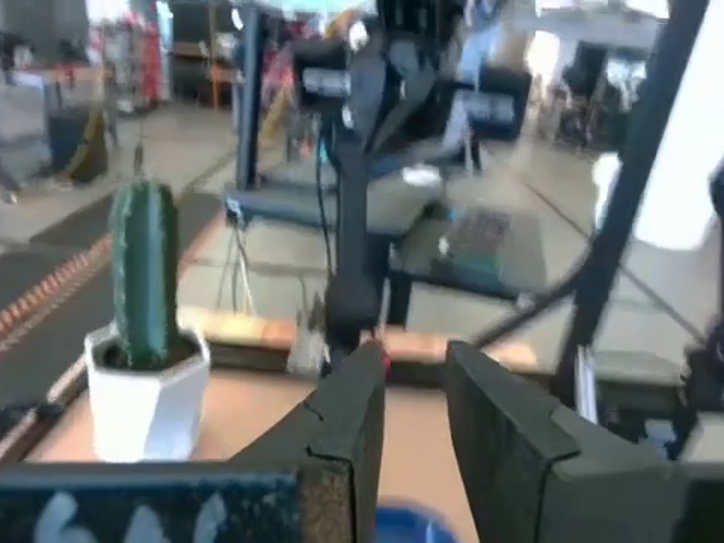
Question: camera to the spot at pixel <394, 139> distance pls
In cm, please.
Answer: 38.8cm

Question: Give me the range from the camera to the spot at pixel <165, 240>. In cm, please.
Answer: 52.5cm

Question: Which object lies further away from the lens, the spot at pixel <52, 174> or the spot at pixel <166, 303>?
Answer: the spot at pixel <52, 174>

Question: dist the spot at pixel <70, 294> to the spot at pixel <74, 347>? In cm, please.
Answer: 60.9cm

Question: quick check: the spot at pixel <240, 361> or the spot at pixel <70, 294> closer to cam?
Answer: the spot at pixel <240, 361>

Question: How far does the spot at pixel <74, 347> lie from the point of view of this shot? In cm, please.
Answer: 233.1cm

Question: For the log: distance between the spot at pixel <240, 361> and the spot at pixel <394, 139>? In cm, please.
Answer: 62.3cm

